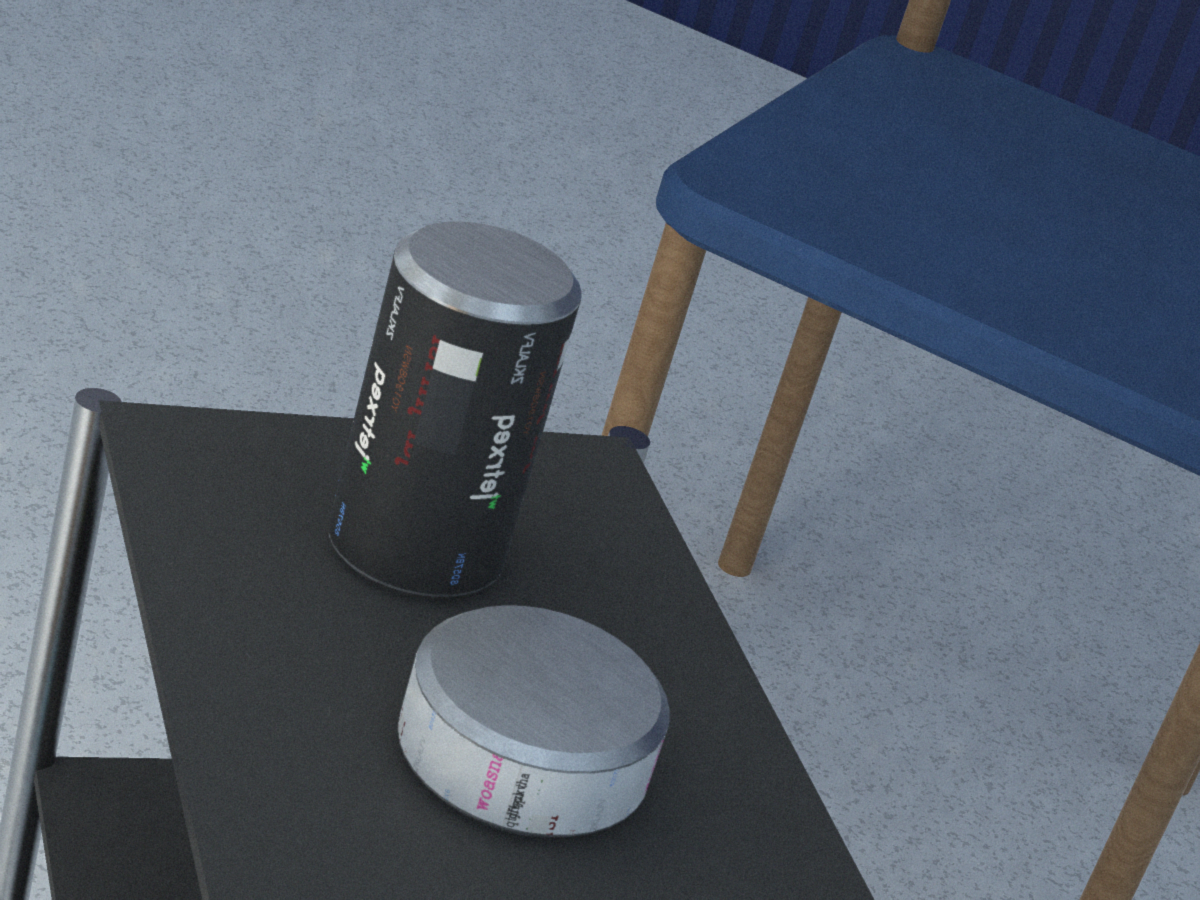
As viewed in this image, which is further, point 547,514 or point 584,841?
point 547,514

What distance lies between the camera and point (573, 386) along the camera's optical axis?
2.169 m

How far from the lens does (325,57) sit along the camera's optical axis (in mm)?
2652

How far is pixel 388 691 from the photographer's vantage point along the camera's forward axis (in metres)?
0.828

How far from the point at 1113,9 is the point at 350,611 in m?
2.111

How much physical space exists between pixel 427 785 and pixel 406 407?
13.5 centimetres

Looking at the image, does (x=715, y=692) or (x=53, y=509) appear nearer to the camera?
(x=715, y=692)

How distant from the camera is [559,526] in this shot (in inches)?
37.20

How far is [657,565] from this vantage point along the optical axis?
93.9cm

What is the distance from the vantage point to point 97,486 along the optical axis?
94.8 cm

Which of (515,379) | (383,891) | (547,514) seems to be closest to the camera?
(383,891)

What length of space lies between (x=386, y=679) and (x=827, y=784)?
0.972m

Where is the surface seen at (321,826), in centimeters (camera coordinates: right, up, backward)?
(-8.6, -11.6, -76.1)

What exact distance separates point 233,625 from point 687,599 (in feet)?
0.591

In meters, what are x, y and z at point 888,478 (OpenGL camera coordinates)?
(0.255, -0.025, -2.175)

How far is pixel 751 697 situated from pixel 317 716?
164mm

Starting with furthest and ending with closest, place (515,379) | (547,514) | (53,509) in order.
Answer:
(53,509), (547,514), (515,379)

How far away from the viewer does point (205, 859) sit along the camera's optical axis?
0.734m

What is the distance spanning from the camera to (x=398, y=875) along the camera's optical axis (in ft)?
2.463

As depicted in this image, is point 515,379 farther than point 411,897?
Yes

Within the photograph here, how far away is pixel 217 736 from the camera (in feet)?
2.574

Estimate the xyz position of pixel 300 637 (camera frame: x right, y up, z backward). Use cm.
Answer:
(-10.2, -6.4, -84.1)

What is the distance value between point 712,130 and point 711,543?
0.873 m
